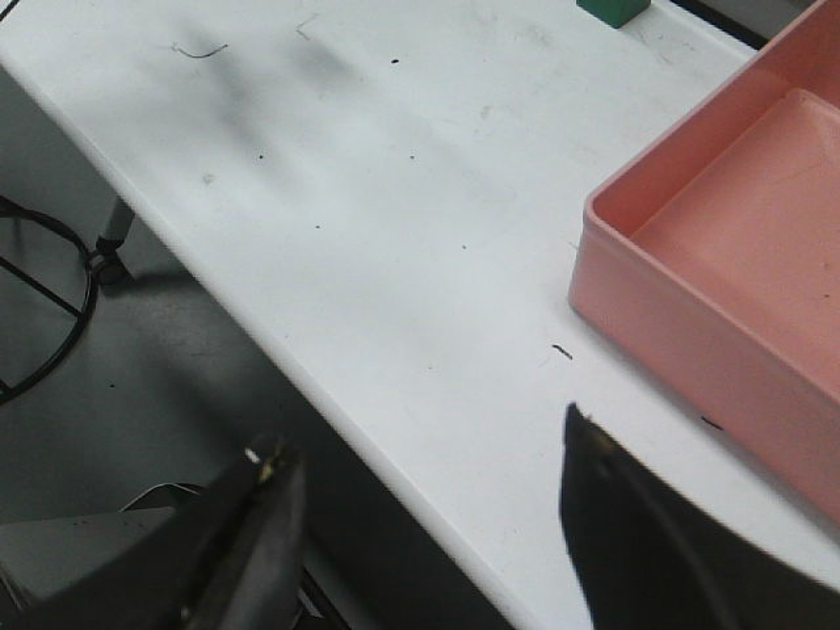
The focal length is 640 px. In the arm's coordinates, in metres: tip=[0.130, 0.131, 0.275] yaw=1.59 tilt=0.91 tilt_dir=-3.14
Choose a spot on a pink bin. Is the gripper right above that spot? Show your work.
Pink bin: pixel (706, 269)
Where the gripper would land: (422, 625)
Error right in the picture ≈ 0.200 m
Error up in the picture ≈ 0.217 m
Picture right, in the arm's axes = (cos(yaw), sin(yaw)) = (cos(1.59), sin(1.59)) = (-0.019, 1.000)
Picture up, in the arm's axes = (-sin(yaw), cos(yaw)) = (-1.000, -0.019)
Move = error right × picture right + error up × picture up = 0.200 × (-0.019, 1.000) + 0.217 × (-1.000, -0.019) = (-0.221, 0.196) m
New position = tip + move = (0.130, 0.131) + (-0.221, 0.196) = (-0.091, 0.327) m
Distance to move = √((-0.221)² + 0.196²) = 0.295 m
Lined up (within 0.02 m)? 0.295 ≥ 0.02, so no
